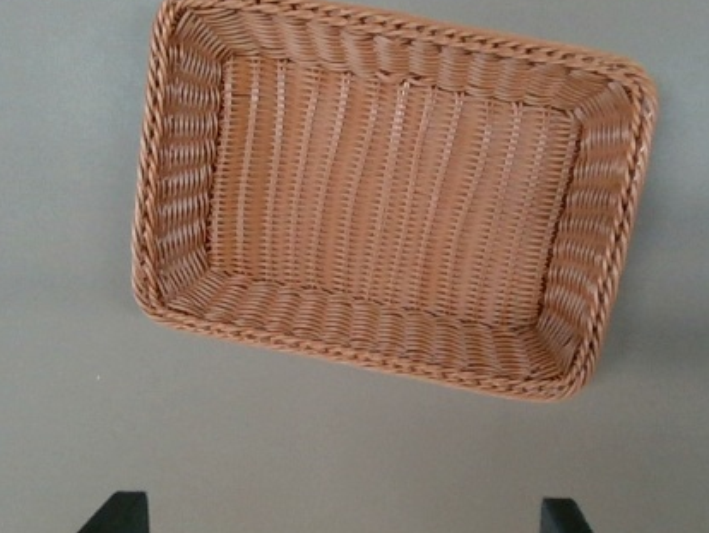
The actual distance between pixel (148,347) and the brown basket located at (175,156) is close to 18 cm.
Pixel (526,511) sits 56 cm from the camera.
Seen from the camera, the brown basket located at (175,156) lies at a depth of 49 cm.
